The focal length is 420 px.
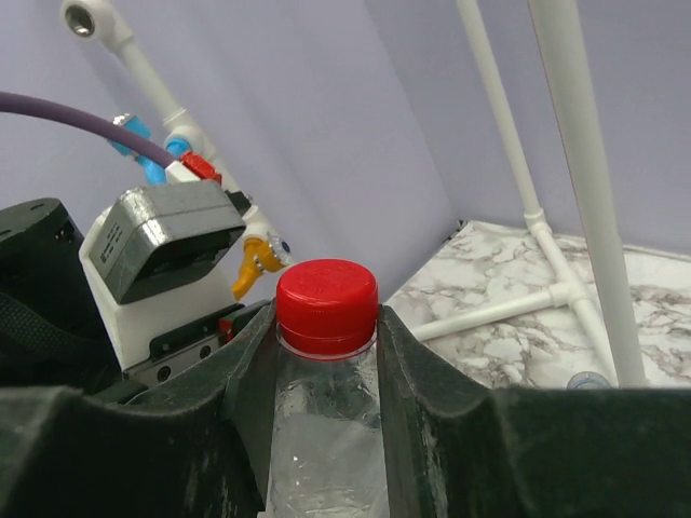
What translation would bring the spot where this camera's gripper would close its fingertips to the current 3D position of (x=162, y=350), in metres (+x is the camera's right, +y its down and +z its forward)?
(-0.073, 0.018, 0.030)

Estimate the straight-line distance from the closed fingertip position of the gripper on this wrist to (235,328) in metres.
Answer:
0.063

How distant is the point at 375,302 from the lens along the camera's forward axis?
133mm

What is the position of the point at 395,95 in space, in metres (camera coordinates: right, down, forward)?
(0.089, -0.315, 0.797)

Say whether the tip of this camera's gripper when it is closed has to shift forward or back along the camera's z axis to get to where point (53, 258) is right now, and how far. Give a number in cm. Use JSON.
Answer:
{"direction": "forward", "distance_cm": 3.6}

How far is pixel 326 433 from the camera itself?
140mm

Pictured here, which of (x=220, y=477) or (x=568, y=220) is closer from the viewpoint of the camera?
(x=220, y=477)

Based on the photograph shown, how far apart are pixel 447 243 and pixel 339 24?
458 mm

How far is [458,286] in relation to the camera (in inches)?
30.20

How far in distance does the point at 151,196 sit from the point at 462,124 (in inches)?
27.90

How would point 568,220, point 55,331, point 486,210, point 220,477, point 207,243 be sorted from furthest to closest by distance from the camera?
point 486,210
point 568,220
point 55,331
point 207,243
point 220,477

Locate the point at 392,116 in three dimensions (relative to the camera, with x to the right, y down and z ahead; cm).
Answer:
(8.3, -27.7, 80.1)

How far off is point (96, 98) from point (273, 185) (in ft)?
0.883

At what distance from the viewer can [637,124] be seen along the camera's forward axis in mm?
541

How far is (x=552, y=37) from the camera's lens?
25.8 cm

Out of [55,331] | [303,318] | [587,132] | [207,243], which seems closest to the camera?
[303,318]

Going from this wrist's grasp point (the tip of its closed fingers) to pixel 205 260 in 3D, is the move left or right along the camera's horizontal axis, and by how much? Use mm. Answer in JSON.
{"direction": "left", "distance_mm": 53}

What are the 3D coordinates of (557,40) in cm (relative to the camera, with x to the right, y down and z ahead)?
(12.9, -13.7, 25.8)

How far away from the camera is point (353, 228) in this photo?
804 millimetres

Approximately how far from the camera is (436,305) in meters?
0.755

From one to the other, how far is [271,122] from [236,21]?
0.488 feet

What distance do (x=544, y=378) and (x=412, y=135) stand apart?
20.13 inches

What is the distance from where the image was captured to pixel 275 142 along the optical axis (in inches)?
26.93

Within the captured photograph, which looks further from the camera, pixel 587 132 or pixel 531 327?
pixel 531 327

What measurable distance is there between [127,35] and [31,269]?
0.380m

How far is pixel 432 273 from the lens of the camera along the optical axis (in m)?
0.828

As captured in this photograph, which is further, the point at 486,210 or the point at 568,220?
the point at 486,210
